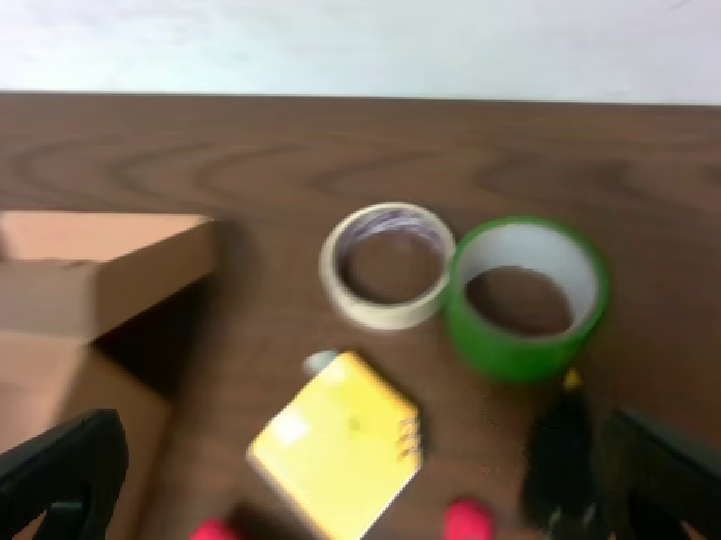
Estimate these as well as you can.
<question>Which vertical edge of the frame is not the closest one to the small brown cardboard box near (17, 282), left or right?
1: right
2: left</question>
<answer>1</answer>
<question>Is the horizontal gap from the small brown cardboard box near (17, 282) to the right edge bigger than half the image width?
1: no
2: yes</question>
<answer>2</answer>
